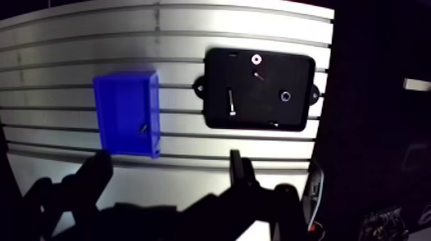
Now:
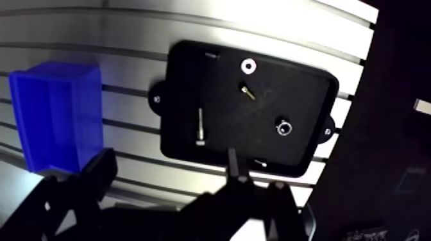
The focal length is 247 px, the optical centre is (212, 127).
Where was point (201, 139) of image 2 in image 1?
[232, 111]
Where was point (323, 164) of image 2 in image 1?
[317, 121]
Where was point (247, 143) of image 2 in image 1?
[263, 111]
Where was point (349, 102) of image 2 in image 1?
[326, 74]
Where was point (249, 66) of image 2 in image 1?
[257, 59]
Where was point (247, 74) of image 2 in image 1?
[256, 64]
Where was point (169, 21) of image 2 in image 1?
[202, 36]
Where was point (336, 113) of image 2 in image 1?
[318, 82]
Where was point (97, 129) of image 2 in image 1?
[156, 117]
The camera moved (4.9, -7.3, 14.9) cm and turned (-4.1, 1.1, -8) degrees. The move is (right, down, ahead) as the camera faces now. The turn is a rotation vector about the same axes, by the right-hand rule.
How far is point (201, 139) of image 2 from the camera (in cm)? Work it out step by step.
Same point in image 1: (232, 111)
Lens distortion: small
Without the rotation = (232, 111) rotated by (4.1, -1.1, 8) degrees = (231, 96)
Shift in y = 96 - 139 = -43 px
Pixels from centre = 96 - 127 = -31 px
Depth = (focal length × move down - pixels from centre × move ahead) / shift = (247 × (-7.3) - (-31) × 14.9) / (-43) = (-1803.1 - (-461.9)) / (-43) = -1341.2 / (-43) = 31.2 cm
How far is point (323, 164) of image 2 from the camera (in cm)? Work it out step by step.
Same point in image 1: (317, 121)
Lens distortion: too large to triangulate
Depth ≈ 33.6 cm
